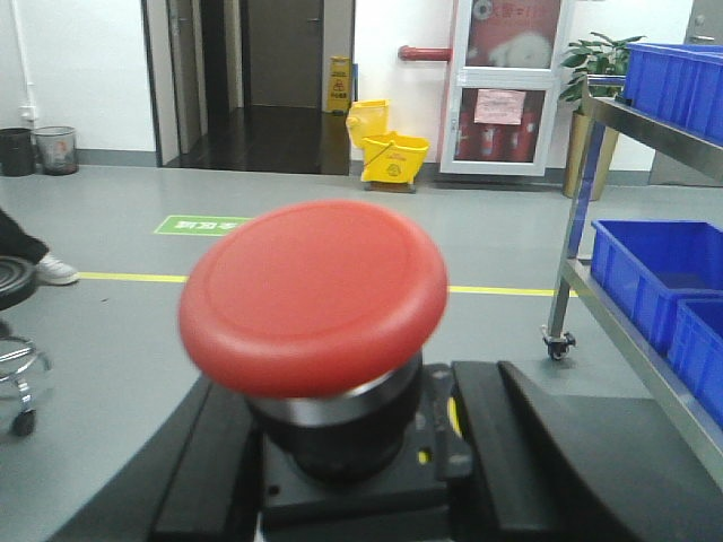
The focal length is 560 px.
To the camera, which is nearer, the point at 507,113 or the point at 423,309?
the point at 423,309

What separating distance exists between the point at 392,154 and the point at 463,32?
2.776 feet

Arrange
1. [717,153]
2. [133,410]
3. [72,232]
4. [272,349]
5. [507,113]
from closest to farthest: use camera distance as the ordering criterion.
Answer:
[272,349], [717,153], [133,410], [72,232], [507,113]

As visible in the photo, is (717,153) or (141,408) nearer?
(717,153)

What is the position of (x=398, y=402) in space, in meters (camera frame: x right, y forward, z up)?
(0.006, 0.084, -0.022)

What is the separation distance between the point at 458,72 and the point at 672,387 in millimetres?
2709

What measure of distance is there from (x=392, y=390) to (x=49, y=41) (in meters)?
4.34

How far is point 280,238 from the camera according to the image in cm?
8.6

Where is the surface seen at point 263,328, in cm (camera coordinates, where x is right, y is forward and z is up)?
(-1.2, 7.1, -0.9)

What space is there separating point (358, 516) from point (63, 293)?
2.54m

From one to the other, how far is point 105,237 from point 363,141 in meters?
1.64

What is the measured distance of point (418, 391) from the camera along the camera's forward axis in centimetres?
9.1

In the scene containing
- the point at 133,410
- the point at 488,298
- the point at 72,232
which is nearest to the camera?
the point at 133,410

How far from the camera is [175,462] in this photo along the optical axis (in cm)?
8.2

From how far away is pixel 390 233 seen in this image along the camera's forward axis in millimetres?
84

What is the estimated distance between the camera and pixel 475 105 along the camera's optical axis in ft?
11.77

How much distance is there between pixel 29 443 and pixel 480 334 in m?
1.48

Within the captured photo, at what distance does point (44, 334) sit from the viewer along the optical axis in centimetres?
202.2

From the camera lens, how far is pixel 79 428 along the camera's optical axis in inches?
62.44

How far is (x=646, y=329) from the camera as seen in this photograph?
135.5 cm

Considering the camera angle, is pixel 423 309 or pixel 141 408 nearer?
pixel 423 309

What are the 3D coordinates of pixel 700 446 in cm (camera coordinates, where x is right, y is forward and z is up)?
(65.3, 107.7, -36.9)

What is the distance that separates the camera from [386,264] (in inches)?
3.09
